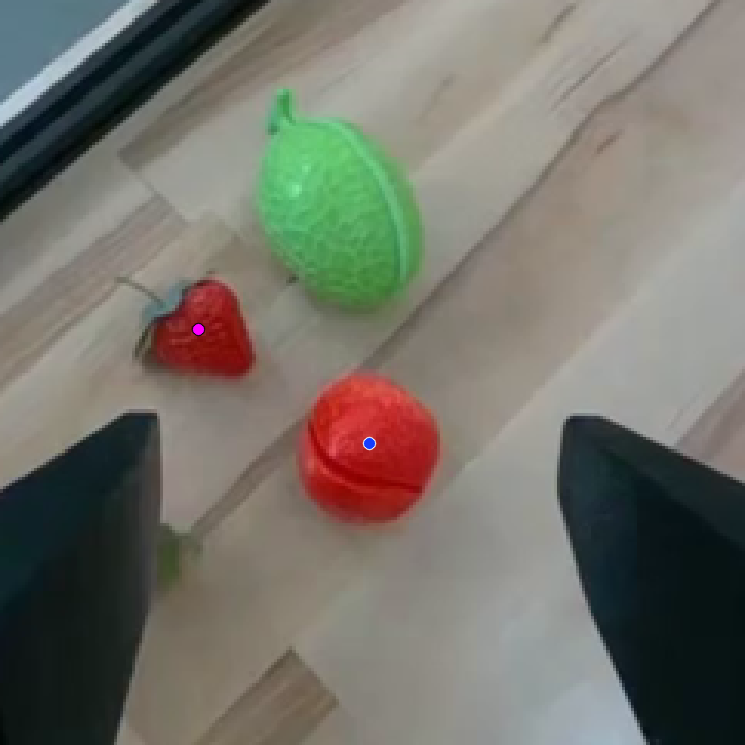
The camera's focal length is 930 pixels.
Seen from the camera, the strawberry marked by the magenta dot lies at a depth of 302 millimetres.
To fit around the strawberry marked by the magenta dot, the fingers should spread 34 millimetres.
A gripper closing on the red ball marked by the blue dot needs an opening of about 42 millimetres.
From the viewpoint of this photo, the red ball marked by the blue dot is 274 millimetres away.
